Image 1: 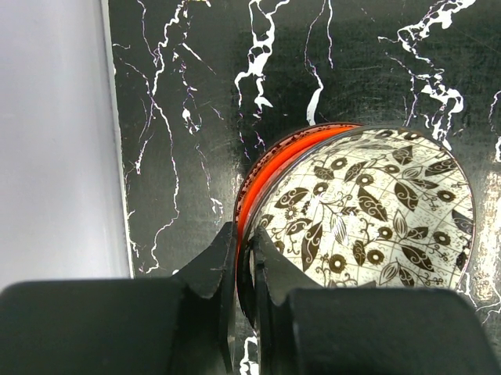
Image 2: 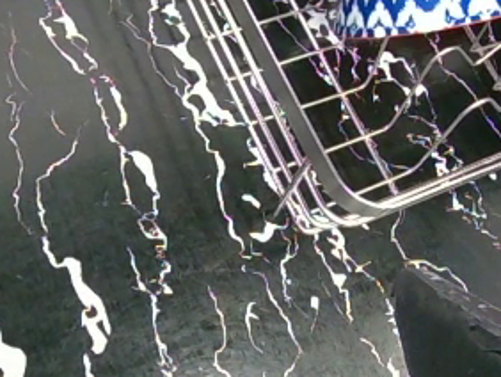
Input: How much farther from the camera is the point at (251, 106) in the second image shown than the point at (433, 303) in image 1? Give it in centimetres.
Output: 39.3 cm
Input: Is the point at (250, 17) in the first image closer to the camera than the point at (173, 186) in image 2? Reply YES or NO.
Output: YES
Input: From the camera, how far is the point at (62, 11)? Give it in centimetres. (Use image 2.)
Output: 41.4 cm
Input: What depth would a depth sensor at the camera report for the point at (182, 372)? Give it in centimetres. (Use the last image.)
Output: 35.9 cm
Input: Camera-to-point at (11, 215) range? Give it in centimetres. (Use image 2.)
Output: 36.2 cm
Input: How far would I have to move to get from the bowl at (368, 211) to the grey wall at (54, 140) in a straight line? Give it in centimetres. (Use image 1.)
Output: 20.5 cm
